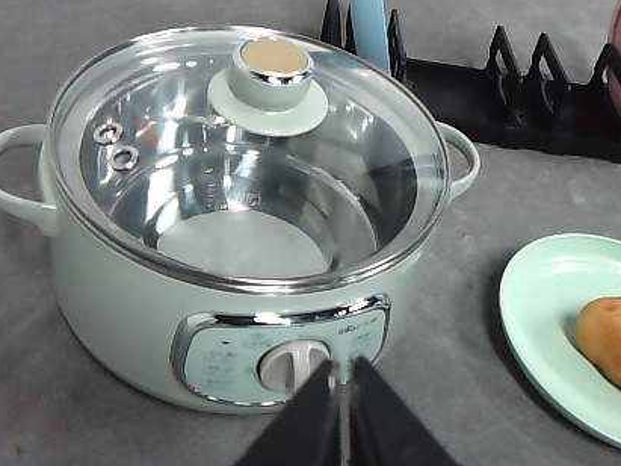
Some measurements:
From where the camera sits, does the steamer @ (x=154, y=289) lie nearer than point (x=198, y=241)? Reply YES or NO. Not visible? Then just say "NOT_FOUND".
YES
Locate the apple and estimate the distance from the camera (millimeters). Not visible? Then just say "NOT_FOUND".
NOT_FOUND
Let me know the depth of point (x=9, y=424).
Roughly 422 millimeters from the viewpoint.
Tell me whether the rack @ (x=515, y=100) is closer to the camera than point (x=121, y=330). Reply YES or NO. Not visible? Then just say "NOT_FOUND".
NO
